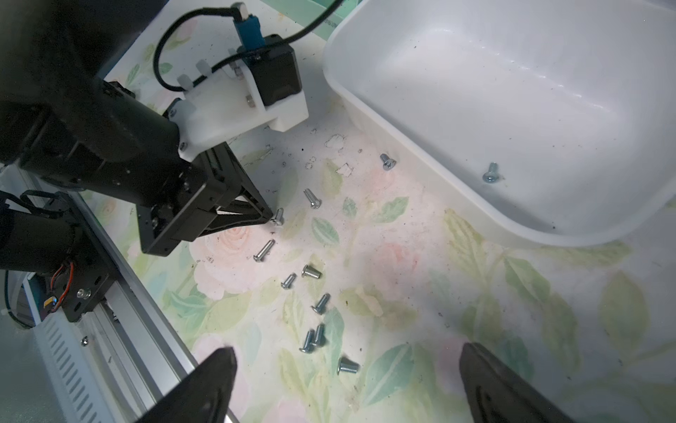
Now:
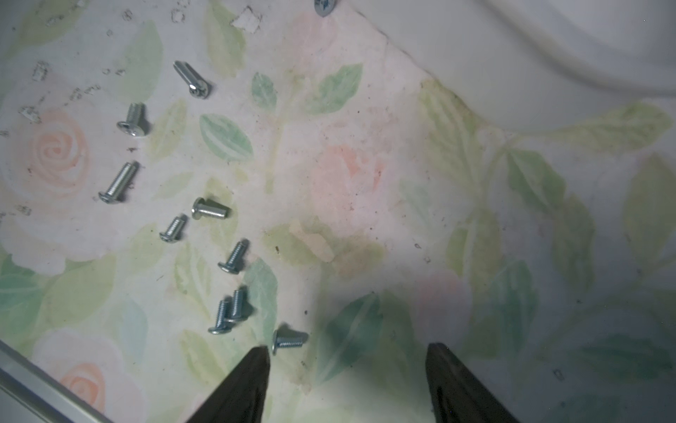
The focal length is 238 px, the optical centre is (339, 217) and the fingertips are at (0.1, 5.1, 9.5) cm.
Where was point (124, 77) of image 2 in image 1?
[275, 194]
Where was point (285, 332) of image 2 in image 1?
[346, 360]
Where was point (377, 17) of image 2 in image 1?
[416, 175]
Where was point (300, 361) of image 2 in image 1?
[353, 385]
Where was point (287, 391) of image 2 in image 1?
[342, 407]
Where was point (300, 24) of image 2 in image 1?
[374, 173]
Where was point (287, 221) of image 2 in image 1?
[355, 285]
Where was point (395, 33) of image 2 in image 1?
[426, 184]
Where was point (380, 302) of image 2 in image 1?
[412, 351]
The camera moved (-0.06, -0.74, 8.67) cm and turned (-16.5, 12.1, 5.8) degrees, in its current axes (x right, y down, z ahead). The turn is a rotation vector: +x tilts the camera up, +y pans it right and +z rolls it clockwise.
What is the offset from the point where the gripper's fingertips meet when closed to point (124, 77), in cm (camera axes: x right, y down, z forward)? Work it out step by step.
In image 1: (275, 194)
Lens distortion: small
With the camera's turn undone = (275, 194) rotated by (16.5, -12.1, -5.8) degrees = (203, 126)
Parallax in x = 203 - 124 = 79 px
Pixels from centre = 203 - 339 = -136 px
Depth = (focal length · move right - pixels from centre · move ahead) / parallax = (238 · (-0.06) - (-136) · 8.67) / 79 = (-14.28 - (-1179.12)) / 79 = 1164.84 / 79 = 14.7 cm
Right of the camera ≈ -13.3 cm
Down from the camera ≈ -8.0 cm
Offset = (right, down, depth) - fingertips = (-13.3, -8.0, 14.7) - (0.1, 5.1, 9.5) = (-13.4, -13.1, 5.2) cm
Between the fingers? no
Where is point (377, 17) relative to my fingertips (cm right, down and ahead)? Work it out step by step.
In image 1: (416, 175)
Lens distortion: small, but non-square pixels can throw off triangulation
Estimated depth ≈ 12.3 cm
Right of the camera ≈ 2.0 cm
Down from the camera ≈ -9.6 cm
Offset = (right, down, depth) - fingertips = (2.0, -9.6, 12.3) - (0.1, 5.1, 9.5) = (1.9, -14.7, 2.8) cm
Between the fingers? no
